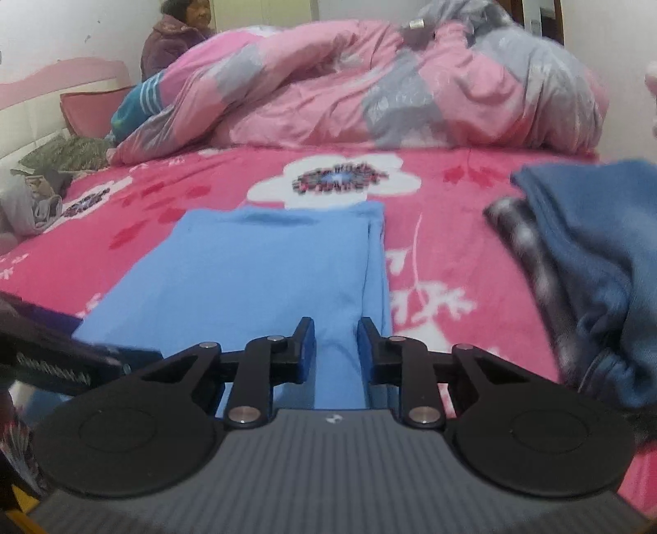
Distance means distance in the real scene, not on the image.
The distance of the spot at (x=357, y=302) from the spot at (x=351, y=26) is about 88.0 centimetres.
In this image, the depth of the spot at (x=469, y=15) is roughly 56.7 centimetres.
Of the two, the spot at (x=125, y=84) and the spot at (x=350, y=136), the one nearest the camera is the spot at (x=350, y=136).
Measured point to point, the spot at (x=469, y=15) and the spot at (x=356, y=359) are 88.1 centimetres apart.
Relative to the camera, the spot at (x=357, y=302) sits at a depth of 18.6 centimetres.
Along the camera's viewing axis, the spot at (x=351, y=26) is 71.7 centimetres out.
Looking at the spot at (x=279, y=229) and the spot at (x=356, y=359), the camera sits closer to the spot at (x=356, y=359).
